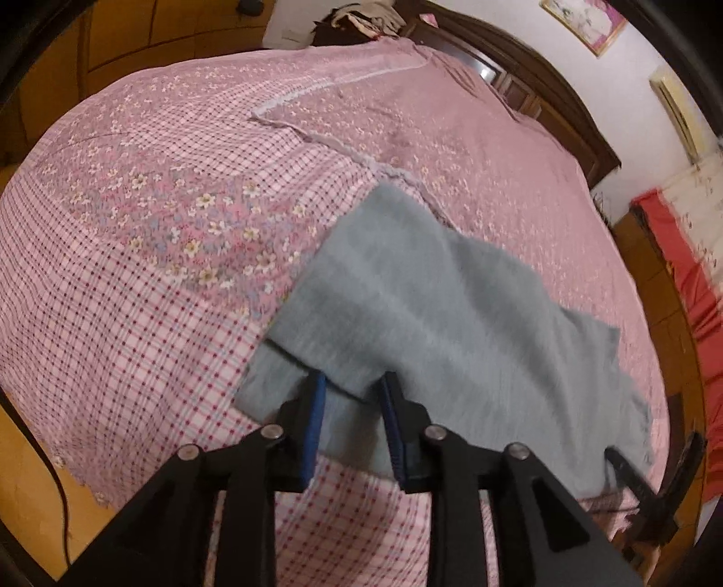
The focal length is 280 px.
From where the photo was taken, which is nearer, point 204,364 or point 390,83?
point 204,364

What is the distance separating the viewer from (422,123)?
0.339 meters

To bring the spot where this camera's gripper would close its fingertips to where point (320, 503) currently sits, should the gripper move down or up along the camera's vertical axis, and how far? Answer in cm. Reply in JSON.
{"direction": "down", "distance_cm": 4.8}

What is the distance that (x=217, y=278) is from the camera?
0.408 feet

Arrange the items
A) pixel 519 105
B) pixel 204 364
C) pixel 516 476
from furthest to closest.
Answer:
pixel 519 105
pixel 204 364
pixel 516 476

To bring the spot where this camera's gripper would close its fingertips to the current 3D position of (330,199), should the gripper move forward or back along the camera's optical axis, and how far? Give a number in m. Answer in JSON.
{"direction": "forward", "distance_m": 0.040}

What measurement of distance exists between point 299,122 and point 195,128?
9.5 cm

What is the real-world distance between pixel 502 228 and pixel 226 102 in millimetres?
313

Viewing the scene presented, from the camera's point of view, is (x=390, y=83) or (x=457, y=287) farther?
(x=390, y=83)

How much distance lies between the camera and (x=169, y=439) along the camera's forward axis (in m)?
0.089

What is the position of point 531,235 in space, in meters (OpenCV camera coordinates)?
(0.233, -0.093, 0.291)

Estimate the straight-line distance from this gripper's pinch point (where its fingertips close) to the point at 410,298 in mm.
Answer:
54

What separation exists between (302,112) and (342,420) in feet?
0.893

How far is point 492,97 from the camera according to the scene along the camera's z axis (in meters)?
1.033

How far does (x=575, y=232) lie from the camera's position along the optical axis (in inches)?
17.47

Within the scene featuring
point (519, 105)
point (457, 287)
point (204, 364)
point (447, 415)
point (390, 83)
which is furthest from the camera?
point (519, 105)

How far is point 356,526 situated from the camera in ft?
0.313

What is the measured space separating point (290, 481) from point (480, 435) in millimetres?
115

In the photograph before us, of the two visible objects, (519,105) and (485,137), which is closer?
(485,137)

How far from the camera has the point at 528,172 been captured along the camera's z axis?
489 millimetres

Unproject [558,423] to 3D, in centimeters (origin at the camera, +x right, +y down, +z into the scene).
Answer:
(16.2, 8.9, 15.5)

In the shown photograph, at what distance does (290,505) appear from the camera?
9.3 cm

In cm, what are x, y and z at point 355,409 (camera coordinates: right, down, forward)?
(0.3, 4.5, 11.8)

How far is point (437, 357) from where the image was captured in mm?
137

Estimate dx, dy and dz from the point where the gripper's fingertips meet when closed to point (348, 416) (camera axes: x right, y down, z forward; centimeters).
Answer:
(0.0, 1.3, -1.5)

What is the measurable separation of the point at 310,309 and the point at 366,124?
24.4cm

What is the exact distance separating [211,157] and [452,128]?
1.407ft
